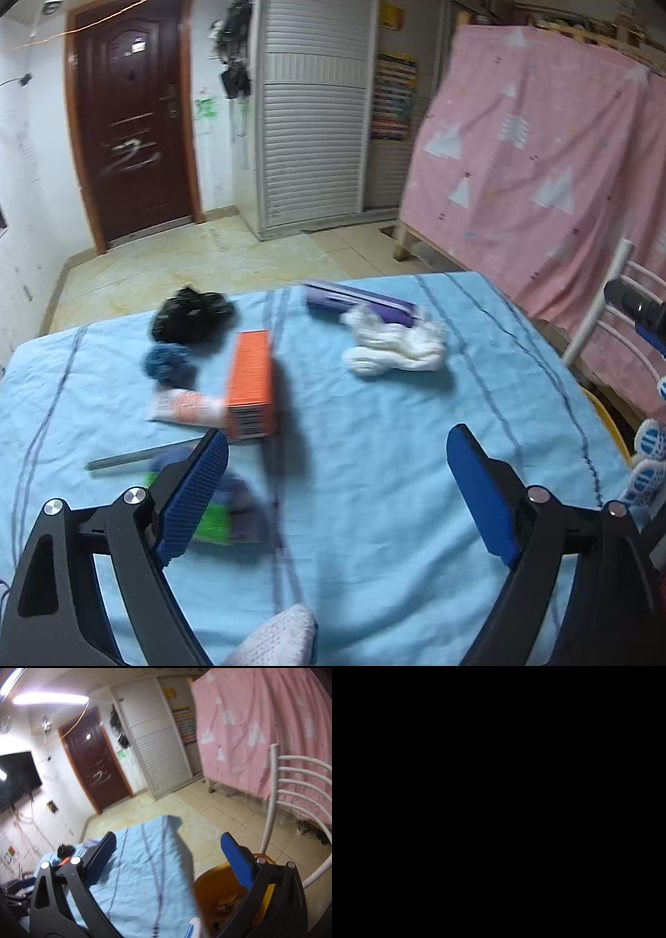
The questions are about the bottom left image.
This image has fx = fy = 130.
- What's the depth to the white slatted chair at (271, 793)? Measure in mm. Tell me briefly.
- Estimated at 306 mm.
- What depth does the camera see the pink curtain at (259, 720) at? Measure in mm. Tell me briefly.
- Depth: 681 mm.
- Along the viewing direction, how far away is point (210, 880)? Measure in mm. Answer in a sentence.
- I'd estimate 249 mm.
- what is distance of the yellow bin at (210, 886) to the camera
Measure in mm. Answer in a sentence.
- It's 254 mm away.
